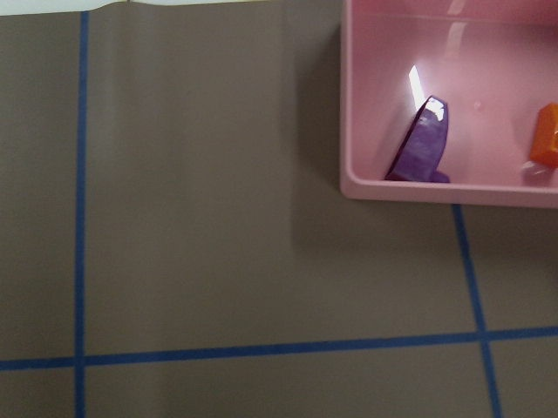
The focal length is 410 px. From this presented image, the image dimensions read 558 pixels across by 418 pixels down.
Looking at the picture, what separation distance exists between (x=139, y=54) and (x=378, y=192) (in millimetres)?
311

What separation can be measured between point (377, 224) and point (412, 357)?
0.447 ft

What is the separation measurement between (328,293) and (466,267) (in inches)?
5.72

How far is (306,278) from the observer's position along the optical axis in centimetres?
41.3

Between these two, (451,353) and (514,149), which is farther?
(514,149)

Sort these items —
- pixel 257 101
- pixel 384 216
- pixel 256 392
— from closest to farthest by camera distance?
1. pixel 256 392
2. pixel 384 216
3. pixel 257 101

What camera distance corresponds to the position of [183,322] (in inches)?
15.91

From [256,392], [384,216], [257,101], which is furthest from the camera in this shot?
[257,101]

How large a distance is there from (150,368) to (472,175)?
38.8 centimetres

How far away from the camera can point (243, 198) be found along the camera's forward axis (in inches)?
16.91

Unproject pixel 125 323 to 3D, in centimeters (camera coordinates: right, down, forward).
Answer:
(-15.4, 11.2, 40.4)

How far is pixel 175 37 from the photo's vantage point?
0.469 meters

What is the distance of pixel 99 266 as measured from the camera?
0.414m

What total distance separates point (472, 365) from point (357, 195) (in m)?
0.203

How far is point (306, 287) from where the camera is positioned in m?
0.411

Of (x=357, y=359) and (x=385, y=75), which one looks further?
(x=385, y=75)

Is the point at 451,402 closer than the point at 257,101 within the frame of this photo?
Yes

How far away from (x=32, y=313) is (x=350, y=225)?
334 mm

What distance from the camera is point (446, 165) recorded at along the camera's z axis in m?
0.439

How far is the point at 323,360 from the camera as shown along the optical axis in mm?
398

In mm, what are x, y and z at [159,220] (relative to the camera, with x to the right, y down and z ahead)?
(-125, 10, 424)

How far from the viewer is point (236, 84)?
1.503ft

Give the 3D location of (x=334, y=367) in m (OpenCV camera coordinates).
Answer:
(0.054, 0.153, 0.397)
